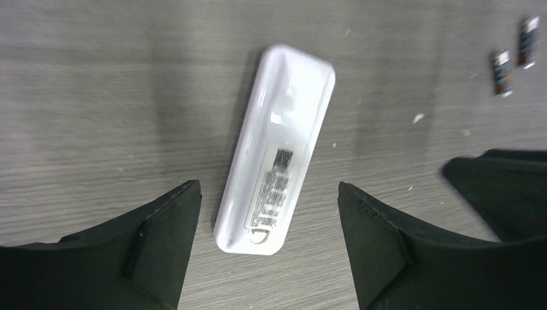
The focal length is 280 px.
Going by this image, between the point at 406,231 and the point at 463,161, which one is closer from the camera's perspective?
the point at 406,231

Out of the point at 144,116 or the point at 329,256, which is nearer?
the point at 144,116

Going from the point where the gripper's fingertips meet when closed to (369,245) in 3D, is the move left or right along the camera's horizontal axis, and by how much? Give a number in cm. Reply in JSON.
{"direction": "right", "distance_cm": 3.9}

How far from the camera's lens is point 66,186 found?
0.151 metres

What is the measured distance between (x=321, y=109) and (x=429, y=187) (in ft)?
0.508

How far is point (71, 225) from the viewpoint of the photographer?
0.512 ft

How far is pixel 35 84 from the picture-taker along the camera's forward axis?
13.5 centimetres

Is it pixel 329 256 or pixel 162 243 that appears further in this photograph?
pixel 329 256

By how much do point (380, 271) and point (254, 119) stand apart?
0.104 metres

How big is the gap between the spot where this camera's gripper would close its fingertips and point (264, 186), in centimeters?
2.3

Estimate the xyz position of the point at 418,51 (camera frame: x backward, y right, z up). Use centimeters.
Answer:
(-21.6, 11.3, 8.1)

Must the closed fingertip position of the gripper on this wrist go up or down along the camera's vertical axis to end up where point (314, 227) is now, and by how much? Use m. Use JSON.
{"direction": "down", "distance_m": 0.038}

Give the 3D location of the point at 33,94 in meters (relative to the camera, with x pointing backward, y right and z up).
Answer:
(-0.136, -0.119, 0.030)

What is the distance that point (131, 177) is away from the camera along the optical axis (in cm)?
16.2

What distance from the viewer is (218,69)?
0.165m

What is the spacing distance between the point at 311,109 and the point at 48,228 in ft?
0.536

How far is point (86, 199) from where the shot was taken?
0.511 ft

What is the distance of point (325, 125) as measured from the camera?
0.659 ft

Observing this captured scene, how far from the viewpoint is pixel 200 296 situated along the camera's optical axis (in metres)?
0.197

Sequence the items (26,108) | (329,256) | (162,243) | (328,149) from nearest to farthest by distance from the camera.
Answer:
(162,243), (26,108), (328,149), (329,256)

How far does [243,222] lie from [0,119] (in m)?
0.134

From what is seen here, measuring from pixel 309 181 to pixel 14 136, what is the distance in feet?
0.569

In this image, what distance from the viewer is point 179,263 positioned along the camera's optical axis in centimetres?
11.8

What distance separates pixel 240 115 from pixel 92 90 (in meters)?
0.081

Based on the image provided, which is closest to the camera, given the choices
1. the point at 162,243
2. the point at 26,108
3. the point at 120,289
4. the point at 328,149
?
the point at 120,289

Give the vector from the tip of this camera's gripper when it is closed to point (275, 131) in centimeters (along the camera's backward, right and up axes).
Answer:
(-1.4, 0.4, 3.3)

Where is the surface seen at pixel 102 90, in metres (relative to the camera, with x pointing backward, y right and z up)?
(-0.146, -0.091, 0.034)
